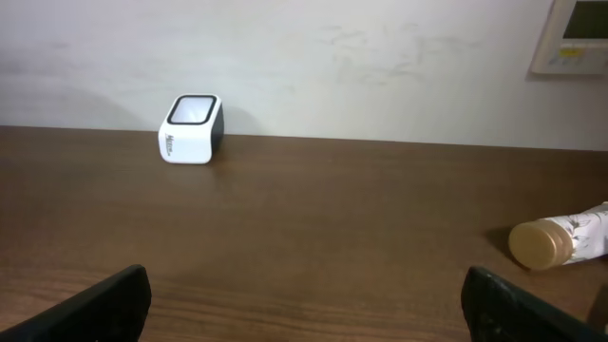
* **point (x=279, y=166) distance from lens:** 53 centimetres
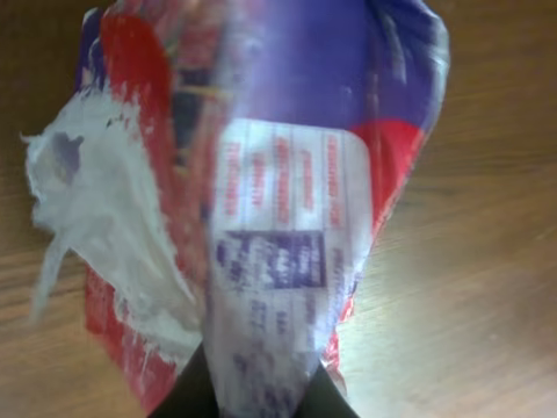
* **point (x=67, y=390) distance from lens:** 8 centimetres
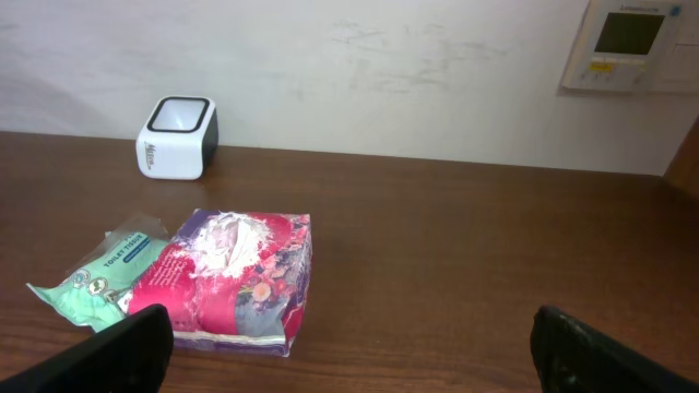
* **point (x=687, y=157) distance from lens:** 59 centimetres
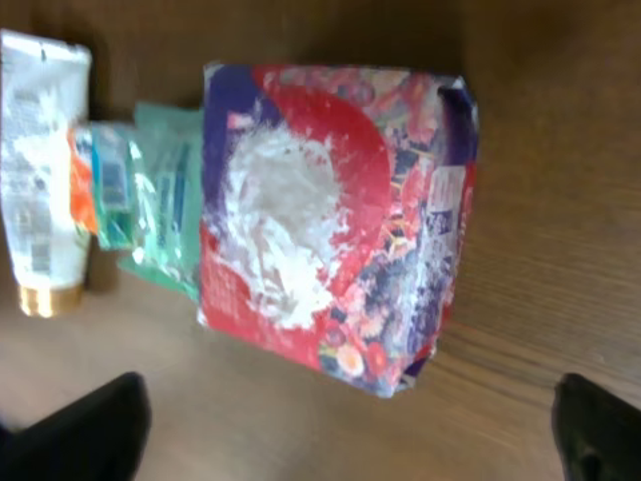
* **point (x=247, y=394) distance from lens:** 31 centimetres
